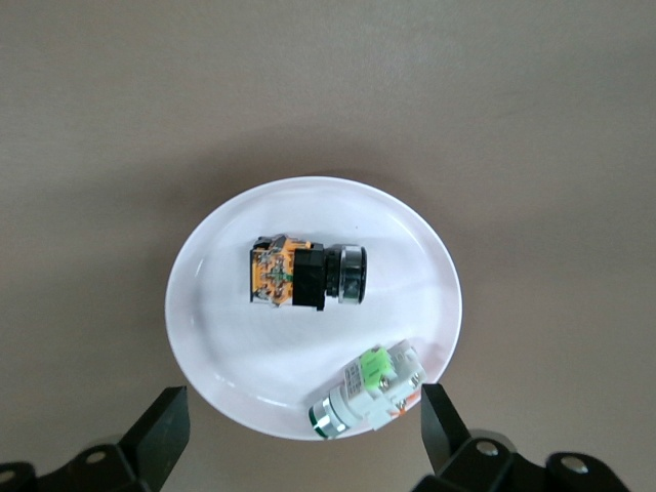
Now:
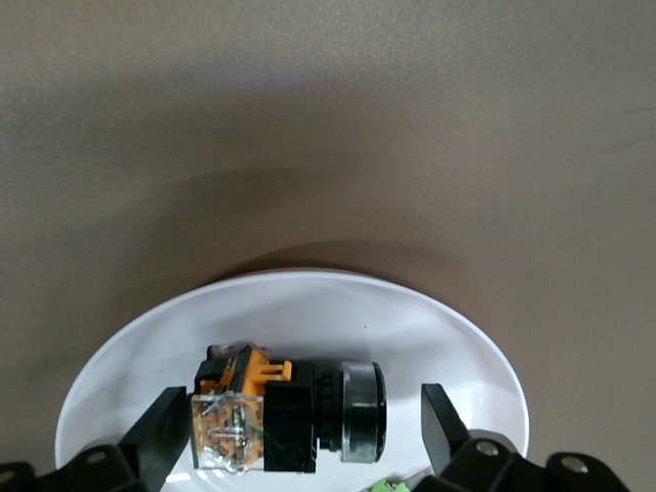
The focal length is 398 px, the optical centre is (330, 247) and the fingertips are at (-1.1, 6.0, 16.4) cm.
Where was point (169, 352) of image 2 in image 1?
[235, 240]
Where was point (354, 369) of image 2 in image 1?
[348, 250]
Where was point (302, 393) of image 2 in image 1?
[316, 254]
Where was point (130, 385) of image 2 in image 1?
[209, 264]
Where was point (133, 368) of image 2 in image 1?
[213, 249]
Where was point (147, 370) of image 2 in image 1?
[220, 253]
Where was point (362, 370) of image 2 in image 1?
[353, 251]
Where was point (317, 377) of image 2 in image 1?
[325, 253]
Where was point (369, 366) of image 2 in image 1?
[358, 248]
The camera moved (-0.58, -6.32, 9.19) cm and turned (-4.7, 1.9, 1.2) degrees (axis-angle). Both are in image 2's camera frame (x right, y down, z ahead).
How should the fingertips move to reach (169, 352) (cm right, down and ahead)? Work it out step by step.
Match in image 1: (235, 240)
Lens distortion: small
Without the rotation = (235, 240) rotated by (4.7, -1.9, -1.2) degrees = (220, 209)
Shift in y = 209 - 352 = -143 px
Pixels from centre = 209 - 247 = -38 px
Depth = (focal length * move down - pixels from centre * move ahead) / shift = (398 * (-6.32) - (-38) * 9.19) / (-143) = (-2515.36 - (-349.22)) / (-143) = -2166.14 / (-143) = 15.1 cm
Right of the camera = (x - centre x) * depth / focal length = (169 - 330) * 15.1 / 398 = -6.1 cm
Down from the camera = (y - centre y) * depth / focal length = (352 - 247) * 15.1 / 398 = 4.0 cm
From the fingertips = (right, down, depth) - fingertips = (-6.1, 4.0, 15.1) - (-1.1, 6.0, 16.4) = (-5.0, -2.0, -1.3) cm
Between the fingers? no
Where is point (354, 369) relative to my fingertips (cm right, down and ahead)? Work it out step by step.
Match in image 1: (348, 250)
Lens distortion: small
Without the rotation = (348, 250) rotated by (4.7, -1.9, -1.2) degrees = (335, 217)
Shift in y = 217 - 369 = -152 px
Pixels from centre = 217 - 247 = -30 px
Depth = (focal length * move down - pixels from centre * move ahead) / shift = (398 * (-6.32) - (-30) * 9.19) / (-152) = (-2515.36 - (-275.7)) / (-152) = -2239.66 / (-152) = 14.7 cm
Right of the camera = (x - centre x) * depth / focal length = (354 - 330) * 14.7 / 398 = 0.9 cm
Down from the camera = (y - centre y) * depth / focal length = (369 - 247) * 14.7 / 398 = 4.5 cm
From the fingertips = (right, down, depth) - fingertips = (0.9, 4.5, 14.7) - (-1.1, 6.0, 16.4) = (2.0, -1.5, -1.7) cm
Between the fingers? maybe
